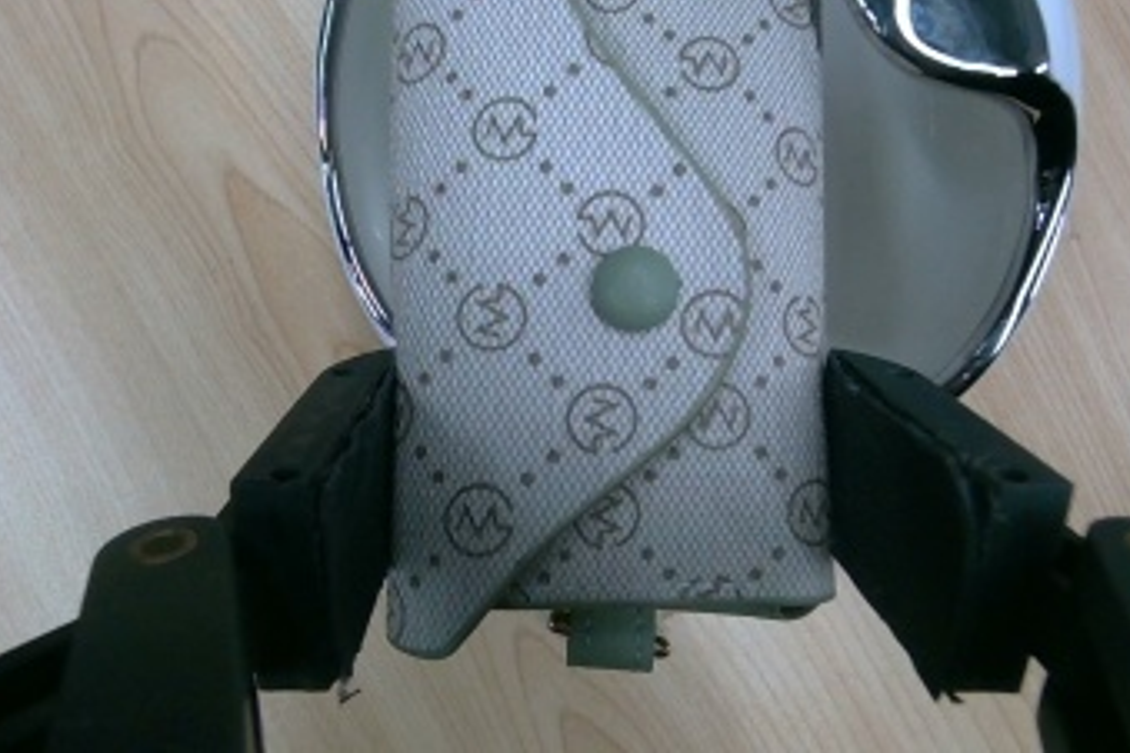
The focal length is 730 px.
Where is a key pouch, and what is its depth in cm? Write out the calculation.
Position in the image: (605, 304)
Opposite edges: (394, 304), (821, 304)
Apparent size = 821 - 394 = 427 px
Actual size ~ 4.8 cm
Distance from the camera = focal length * actual size / apparent size = 730 * 4.8 / 427 = 8.2 cm
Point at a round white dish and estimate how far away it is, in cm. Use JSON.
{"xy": [948, 204], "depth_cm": 12.7}
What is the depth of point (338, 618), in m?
0.07
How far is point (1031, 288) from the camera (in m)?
0.11
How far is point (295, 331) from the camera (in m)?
0.20
